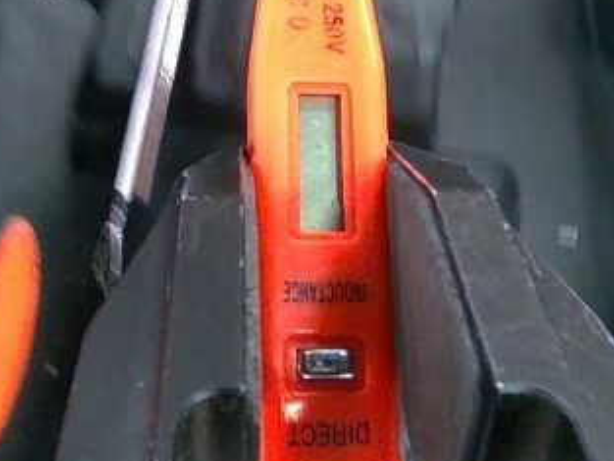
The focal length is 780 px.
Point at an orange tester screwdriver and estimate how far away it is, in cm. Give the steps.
Pixel: (305, 51)
Opposite edges: (252, 163), (385, 159)
Size in pixels = √((385 − 252)² + (163 − 159)²) = 133 px
True size ≈ 1.6 cm
Depth = focal length × true size ÷ size in pixels = 780 × 1.6 ÷ 133 = 9.4 cm
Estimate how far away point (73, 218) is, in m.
0.114
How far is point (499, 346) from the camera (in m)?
0.062
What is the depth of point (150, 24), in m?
0.125
